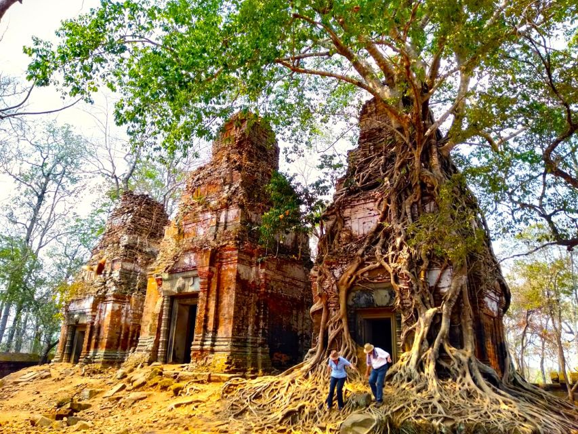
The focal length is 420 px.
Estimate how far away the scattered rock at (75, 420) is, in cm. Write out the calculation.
Edges: (66, 422), (83, 419)
Physical size: about 33.6 cm
Size in pixels = sqrt((83 - 66)^2 + (422 - 419)^2) = 17 px
Distance = focal length * physical size / size in pixels = 420 * 33.6 / 17 = 830.1 cm
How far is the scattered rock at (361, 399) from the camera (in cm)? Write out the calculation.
Edges: (350, 399), (371, 399)
Physical size: about 33.6 cm
Size in pixels = 371 - 350 = 21 px
Distance = focal length * physical size / size in pixels = 420 * 33.6 / 21 = 672.0 cm
